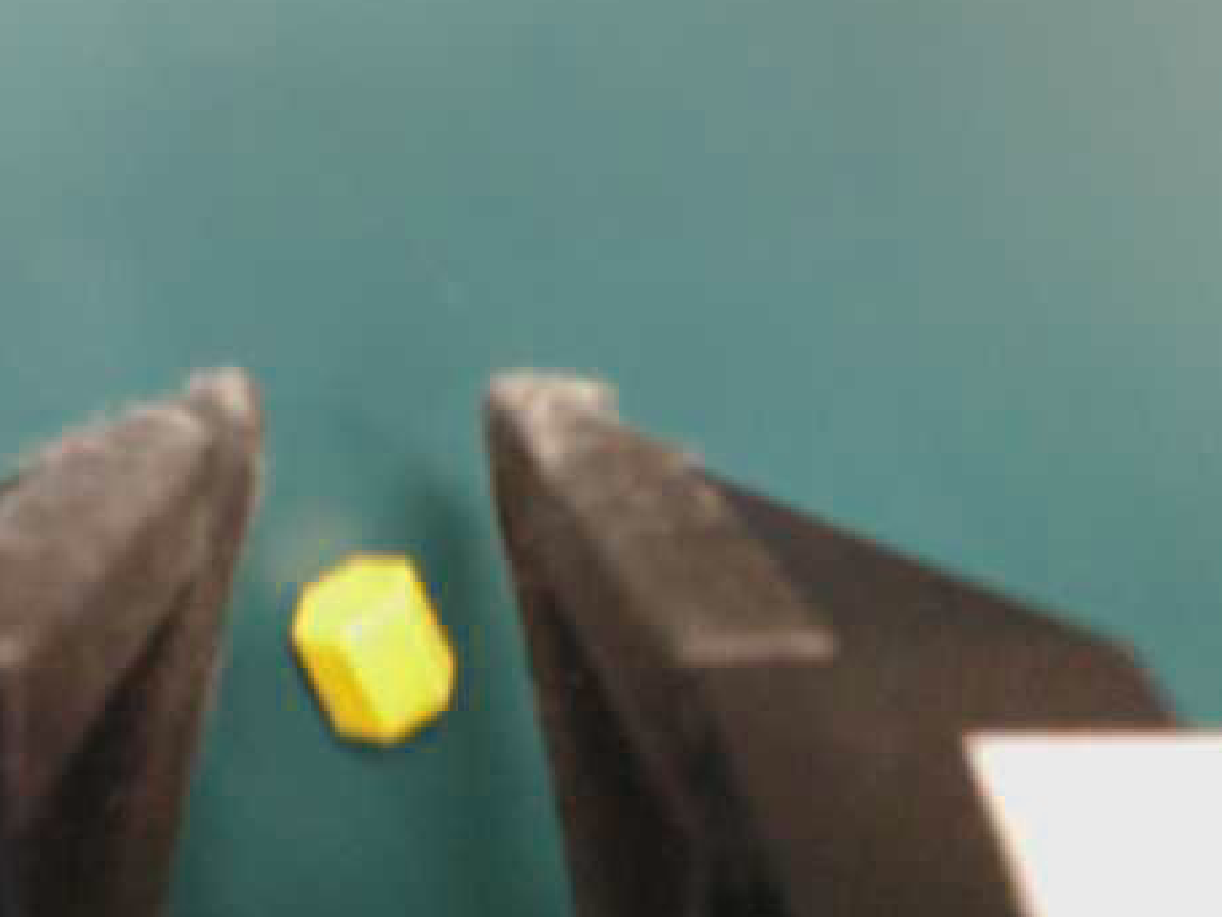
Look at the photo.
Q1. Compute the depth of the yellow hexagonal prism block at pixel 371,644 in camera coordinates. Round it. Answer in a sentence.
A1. The yellow hexagonal prism block at pixel 371,644 sits 0.18 metres from the camera.

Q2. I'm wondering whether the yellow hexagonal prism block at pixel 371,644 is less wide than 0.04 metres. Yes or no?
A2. Yes

